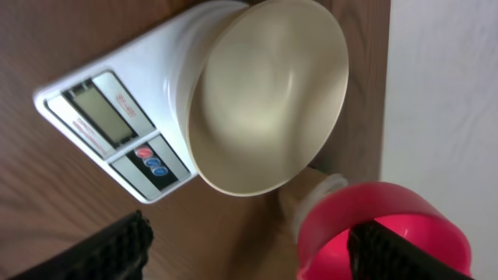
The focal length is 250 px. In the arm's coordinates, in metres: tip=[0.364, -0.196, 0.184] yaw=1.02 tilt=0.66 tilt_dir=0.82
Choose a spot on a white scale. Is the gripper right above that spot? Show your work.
White scale: at (110, 105)
Spot straight below the gripper: (126, 90)
Gap right in the image: about -0.015 m
Gap up in the image: about -0.010 m
Image right, in the arm's axes = (cos(yaw), sin(yaw)) = (cos(1.02), sin(1.02)) = (0.523, 0.852)
Image up, in the arm's axes = (-sin(yaw), cos(yaw)) = (-0.852, 0.523)
Move = gap right * image right + gap up * image up = -0.015 * (0.523, 0.852) + (-0.010) * (-0.852, 0.523) = (0.001, -0.018) m
Target = tip + move = (0.364, -0.196) + (0.001, -0.018) = (0.365, -0.214) m
Length of the move = sqrt(0.001^2 + (-0.018)^2) = 0.018 m
Lined up (within 0.02 m)? 0.018 < 0.02, so yes
